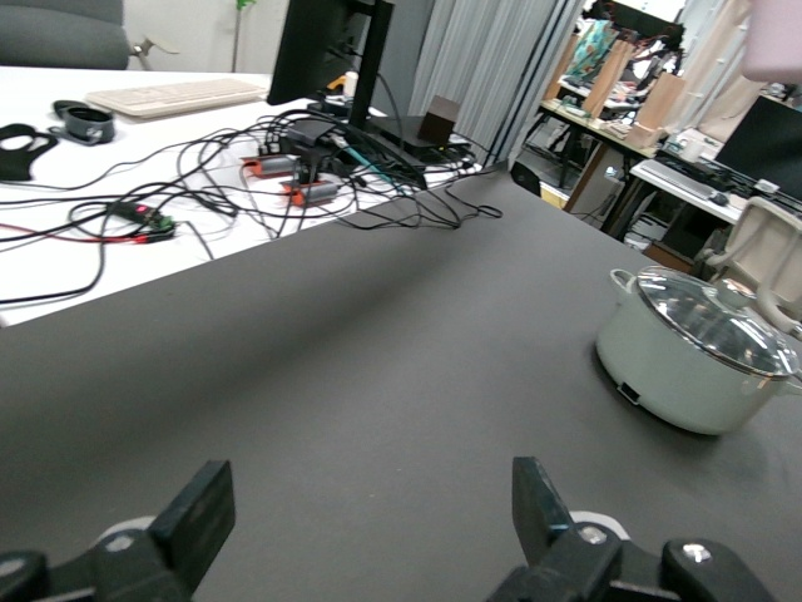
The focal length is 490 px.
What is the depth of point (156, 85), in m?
1.08
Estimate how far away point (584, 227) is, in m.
1.24
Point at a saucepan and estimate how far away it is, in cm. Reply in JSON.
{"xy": [689, 354], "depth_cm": 62.4}
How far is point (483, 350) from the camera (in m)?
0.69
